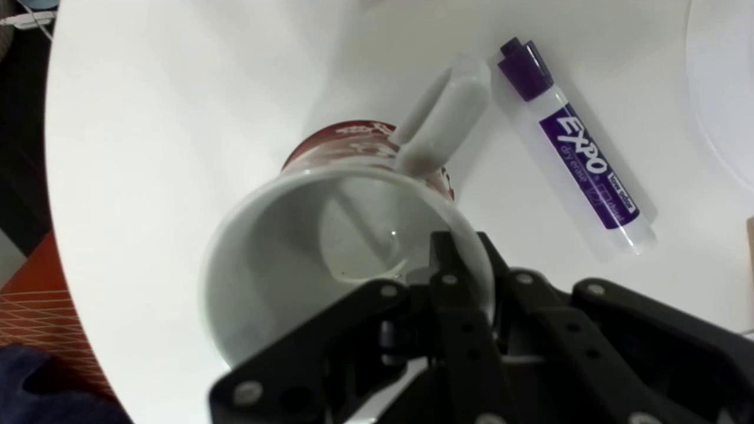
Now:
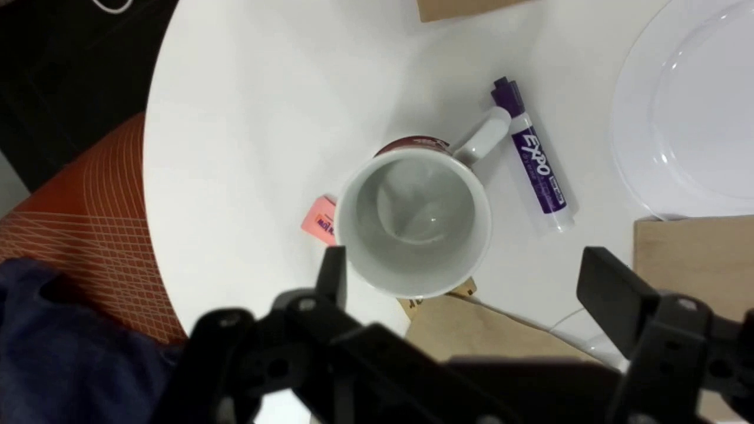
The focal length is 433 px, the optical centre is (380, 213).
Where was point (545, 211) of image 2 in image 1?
[608, 225]
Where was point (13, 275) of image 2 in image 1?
[3, 365]
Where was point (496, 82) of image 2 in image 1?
[503, 48]
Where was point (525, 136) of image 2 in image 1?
[561, 120]
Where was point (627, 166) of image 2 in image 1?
[725, 141]
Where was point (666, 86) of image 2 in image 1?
out of view
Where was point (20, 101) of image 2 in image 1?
[17, 173]
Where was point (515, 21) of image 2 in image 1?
out of view
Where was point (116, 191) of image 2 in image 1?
hidden
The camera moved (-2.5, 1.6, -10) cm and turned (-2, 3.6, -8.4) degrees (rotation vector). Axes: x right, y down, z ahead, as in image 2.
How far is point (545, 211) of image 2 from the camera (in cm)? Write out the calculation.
Same point in image 1: (608, 225)
Lens distortion: small
Corrected for the turn = (608, 225) rotated by (2, -3.6, 8.4) degrees = (571, 240)
Parallax in y = 240 − 211 = 29 px
Pixels from centre = 240 − 213 = 27 px
Depth = (focal length × move down − pixels from centre × move ahead) ÷ parallax = (433 × 1.6 − 27 × (-10)) ÷ 29 = (692.8 − (-270)) ÷ 29 = 962.8 ÷ 29 = 33.2 cm
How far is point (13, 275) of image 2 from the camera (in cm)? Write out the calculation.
Same point in image 1: (3, 365)
Lens distortion: small
Corrected for the turn = (3, 365) rotated by (2, -3.6, 8.4) degrees = (-62, 296)
Parallax in x = -62 − 13 = -75 px
Pixels from centre = -62 − 380 = -442 px
Depth = (focal length × move right − pixels from centre × move ahead) ÷ parallax = (433 × (-2.5) − (-442) × (-10)) ÷ (-75) = (-1082.5 − 4420) ÷ (-75) = -5502.5 ÷ (-75) = 73.4 cm
